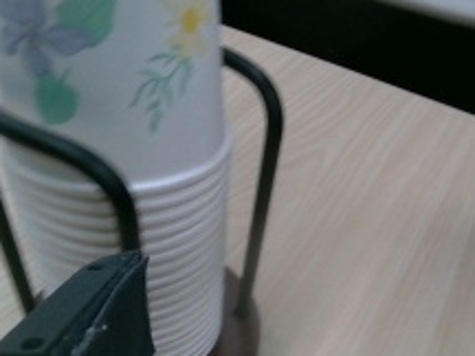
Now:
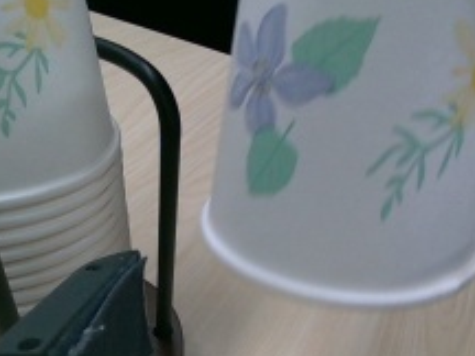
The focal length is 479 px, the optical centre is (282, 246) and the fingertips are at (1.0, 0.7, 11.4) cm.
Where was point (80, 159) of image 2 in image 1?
[203, 154]
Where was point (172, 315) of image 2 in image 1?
[251, 298]
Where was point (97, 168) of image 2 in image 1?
[214, 164]
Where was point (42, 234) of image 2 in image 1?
[170, 218]
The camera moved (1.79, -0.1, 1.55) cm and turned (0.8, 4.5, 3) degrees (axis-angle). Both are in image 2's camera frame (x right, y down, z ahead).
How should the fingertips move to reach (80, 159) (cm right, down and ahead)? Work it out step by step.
Same point in image 1: (203, 154)
Lens distortion: small
Corrected for the turn = (203, 154) rotated by (-0.8, -4.5, -3) degrees = (159, 165)
Parallax in x = 159 − 80 = 79 px
Pixels from centre = 159 − 282 = -123 px
Depth = (focal length × move right − pixels from centre × move ahead) ÷ parallax = (479 × 1.79 − (-123) × 1.55) ÷ 79 = (857.41 − (-190.65)) ÷ 79 = 1048.06 ÷ 79 = 13.3 cm
Right of the camera = (x − centre x) × depth ÷ focal length = (80 − 282) × 13.3 ÷ 479 = -5.6 cm
Down from the camera = (y − centre y) × depth ÷ focal length = (159 − 246) × 13.3 ÷ 479 = -2.4 cm
From the fingertips = (right, down, depth) − fingertips = (-5.6, -2.4, 13.3) − (1.0, 0.7, 11.4) = (-6.6, -3.1, 1.9) cm
Would closing now pinch that exact spot? no
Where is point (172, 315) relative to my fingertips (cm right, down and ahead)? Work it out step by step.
Same point in image 1: (251, 298)
Lens distortion: small
Corrected for the turn = (251, 298) rotated by (-0.8, -4.5, -3) degrees = (216, 308)
Parallax in x = 216 − 172 = 44 px
Pixels from centre = 216 − 282 = -66 px
Depth = (focal length × move right − pixels from centre × move ahead) ÷ parallax = (479 × 1.79 − (-66) × 1.55) ÷ 44 = (857.41 − (-102.3)) ÷ 44 = 959.71 ÷ 44 = 21.8 cm
Right of the camera = (x − centre x) × depth ÷ focal length = (172 − 282) × 21.8 ÷ 479 = -5.0 cm
Down from the camera = (y − centre y) × depth ÷ focal length = (315 − 246) × 21.8 ÷ 479 = 3.1 cm
From the fingertips = (right, down, depth) − fingertips = (-5.0, 3.1, 21.8) − (1.0, 0.7, 11.4) = (-6.0, 2.4, 10.4) cm
Would closing now pinch that exact spot? no
